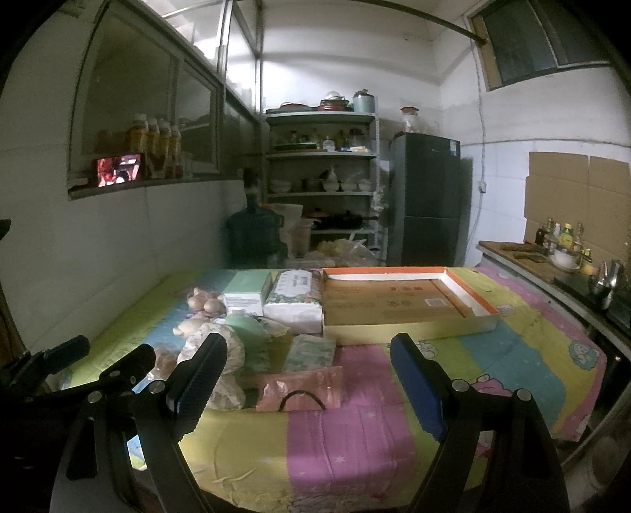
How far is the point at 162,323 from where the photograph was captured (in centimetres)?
38.0

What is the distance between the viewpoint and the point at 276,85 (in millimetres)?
1953

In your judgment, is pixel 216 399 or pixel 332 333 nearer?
pixel 216 399

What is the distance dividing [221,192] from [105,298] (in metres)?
0.824

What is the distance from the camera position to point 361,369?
27.9cm

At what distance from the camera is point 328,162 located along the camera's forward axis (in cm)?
212.7

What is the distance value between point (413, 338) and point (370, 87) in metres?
2.610

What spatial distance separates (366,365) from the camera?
28.5 cm

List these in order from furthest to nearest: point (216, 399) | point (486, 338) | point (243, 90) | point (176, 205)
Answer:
point (243, 90) → point (176, 205) → point (486, 338) → point (216, 399)

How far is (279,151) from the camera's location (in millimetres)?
1921

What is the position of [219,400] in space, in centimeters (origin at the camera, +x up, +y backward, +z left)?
(-13.5, -21.4, 9.5)

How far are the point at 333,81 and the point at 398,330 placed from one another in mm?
2586

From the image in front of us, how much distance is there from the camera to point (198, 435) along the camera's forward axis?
185mm

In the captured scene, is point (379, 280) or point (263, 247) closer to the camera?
point (379, 280)

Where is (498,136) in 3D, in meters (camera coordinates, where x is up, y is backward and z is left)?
(1.063, -1.280, -1.498)

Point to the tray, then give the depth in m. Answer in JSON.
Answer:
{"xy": [410, 324], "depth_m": 0.311}

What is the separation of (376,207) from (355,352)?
6.136 ft

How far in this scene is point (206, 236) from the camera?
35.22 inches
